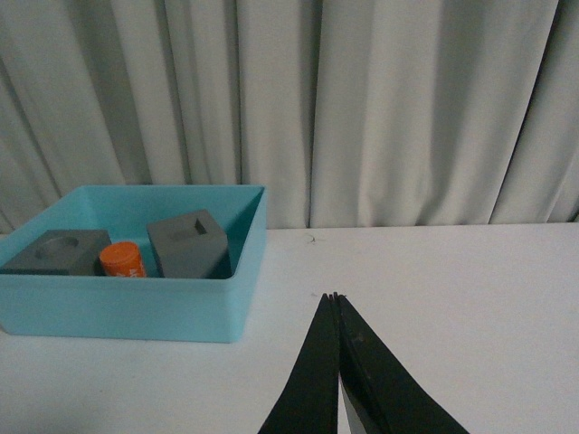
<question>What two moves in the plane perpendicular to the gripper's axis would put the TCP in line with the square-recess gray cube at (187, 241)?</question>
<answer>left: 144 mm, down: 191 mm</answer>
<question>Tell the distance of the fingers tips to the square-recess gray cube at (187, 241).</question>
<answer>400 mm</answer>
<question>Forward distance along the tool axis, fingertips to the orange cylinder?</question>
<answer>287 mm</answer>
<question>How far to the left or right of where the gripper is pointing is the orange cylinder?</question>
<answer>left: 219 mm</answer>
